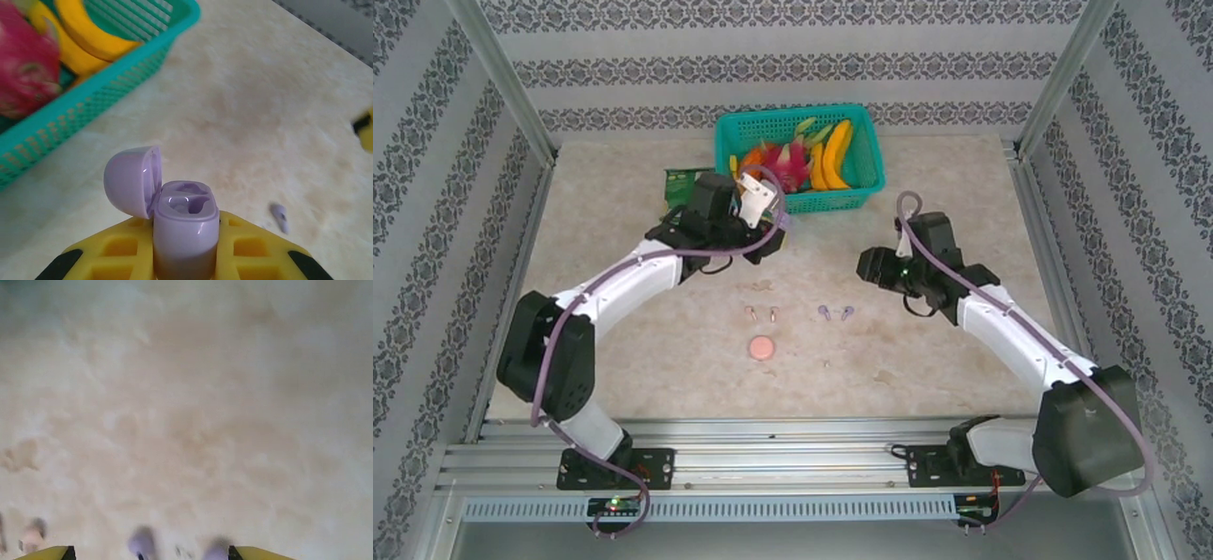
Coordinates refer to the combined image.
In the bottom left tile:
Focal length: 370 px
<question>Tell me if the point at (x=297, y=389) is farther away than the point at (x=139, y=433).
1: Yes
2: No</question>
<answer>2: No</answer>
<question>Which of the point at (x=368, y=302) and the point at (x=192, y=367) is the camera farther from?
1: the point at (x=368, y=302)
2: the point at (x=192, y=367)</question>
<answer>2: the point at (x=192, y=367)</answer>
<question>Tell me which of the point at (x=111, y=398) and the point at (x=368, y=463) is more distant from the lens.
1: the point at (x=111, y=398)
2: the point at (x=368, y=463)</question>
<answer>1: the point at (x=111, y=398)</answer>
